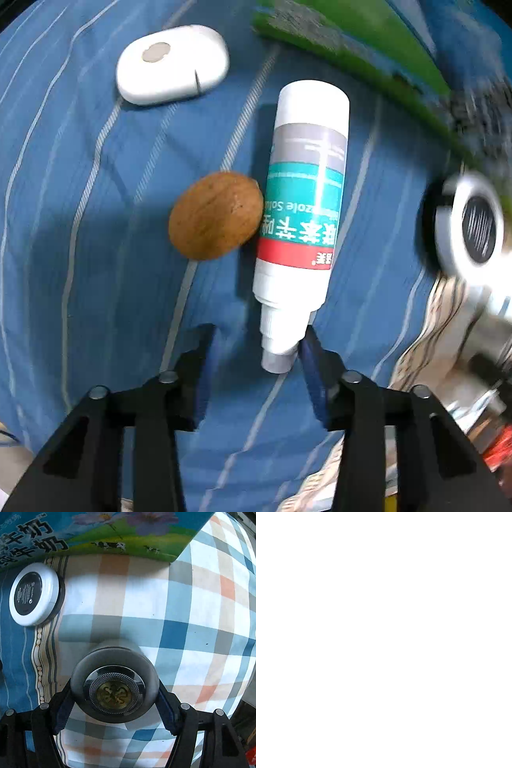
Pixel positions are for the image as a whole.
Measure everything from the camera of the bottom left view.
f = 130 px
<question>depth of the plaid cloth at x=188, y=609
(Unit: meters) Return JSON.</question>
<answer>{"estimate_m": 0.123}</answer>
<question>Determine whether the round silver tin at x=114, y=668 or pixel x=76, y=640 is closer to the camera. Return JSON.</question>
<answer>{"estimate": "round silver tin at x=114, y=668"}</answer>
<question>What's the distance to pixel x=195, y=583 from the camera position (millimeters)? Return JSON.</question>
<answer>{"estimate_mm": 119}</answer>
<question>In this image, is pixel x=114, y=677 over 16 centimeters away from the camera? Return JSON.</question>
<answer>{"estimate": false}</answer>
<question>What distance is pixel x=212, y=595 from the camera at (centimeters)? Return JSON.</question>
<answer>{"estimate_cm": 12.0}</answer>
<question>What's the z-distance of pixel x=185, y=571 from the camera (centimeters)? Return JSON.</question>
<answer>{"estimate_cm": 11.7}</answer>
